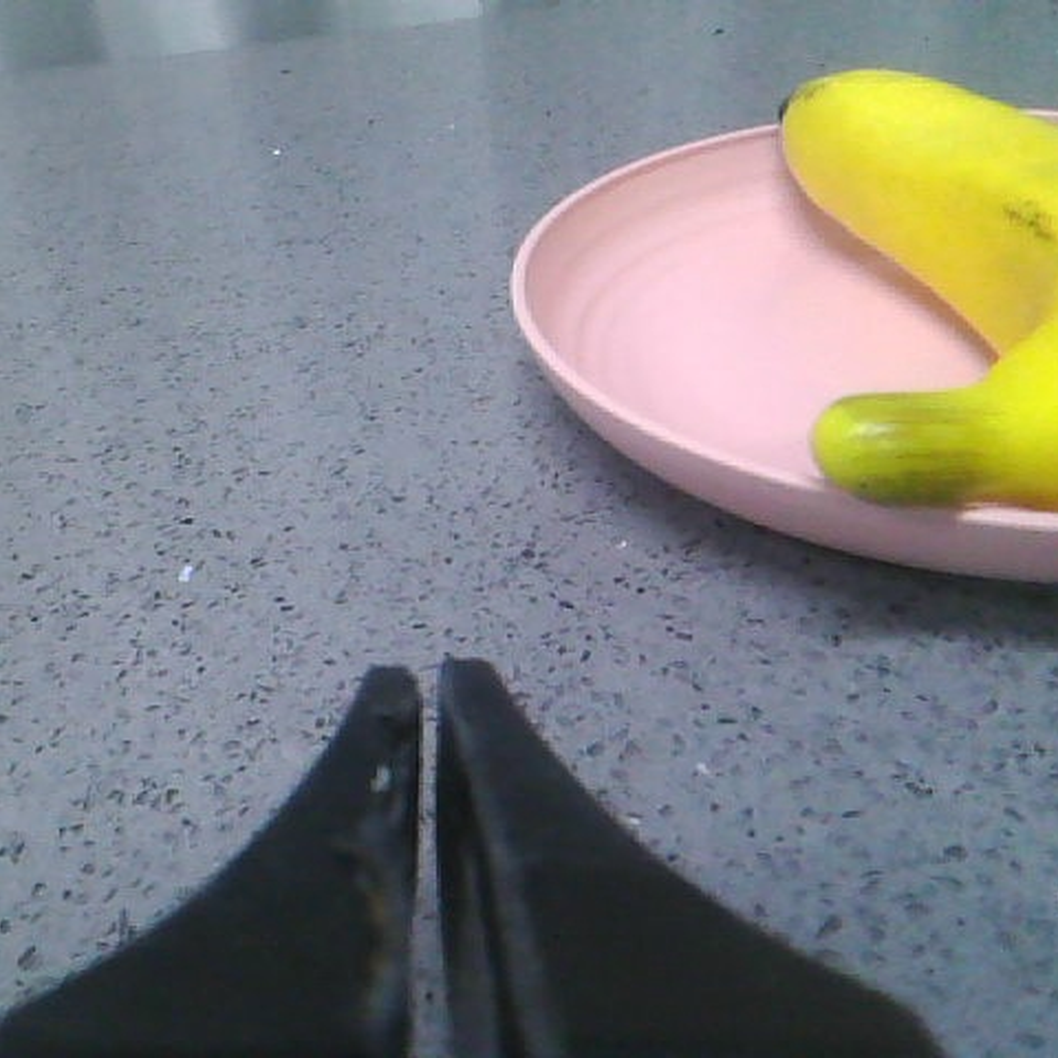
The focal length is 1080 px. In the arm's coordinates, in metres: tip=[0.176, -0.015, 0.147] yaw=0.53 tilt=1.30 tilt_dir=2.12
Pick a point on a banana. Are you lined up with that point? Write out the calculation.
Banana: at (981, 265)
Where the gripper would land if it went straight down: (429, 1005)
Error right in the image ≈ 0.120 m
Error up in the image ≈ 0.142 m
Image right, in the arm's axes = (cos(yaw), sin(yaw)) = (cos(0.53), sin(0.53)) = (0.863, 0.506)
Image up, in the arm's axes = (-sin(yaw), cos(yaw)) = (-0.506, 0.863)
Move = error right · image right + error up · image up = 0.120 · (0.863, 0.506) + 0.142 · (-0.506, 0.863) = (0.032, 0.183) m
Goal = tip + move = (0.176, -0.015) + (0.032, 0.183) = (0.208, 0.168) m
Distance to move = √(0.032² + 0.183²) = 0.186 m
Lined up (within 0.02 m)? 0.186 ≥ 0.02, so no
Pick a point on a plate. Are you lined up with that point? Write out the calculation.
Plate: at (684, 331)
Where the gripper would land if it went straight down: (429, 1005)
Error right in the image ≈ 0.067 m
Error up in the image ≈ 0.172 m
Image right, in the arm's axes = (cos(yaw), sin(yaw)) = (cos(0.53), sin(0.53)) = (0.863, 0.506)
Image up, in the arm's axes = (-sin(yaw), cos(yaw)) = (-0.506, 0.863)
Move = error right · image right + error up · image up = 0.067 · (0.863, 0.506) + 0.172 · (-0.506, 0.863) = (-0.029, 0.182) m
Goal = tip + move = (0.176, -0.015) + (-0.029, 0.182) = (0.147, 0.167) m
Distance to move = √((-0.029)² + 0.182²) = 0.184 m
Lined up (within 0.02 m)? 0.184 ≥ 0.02, so no
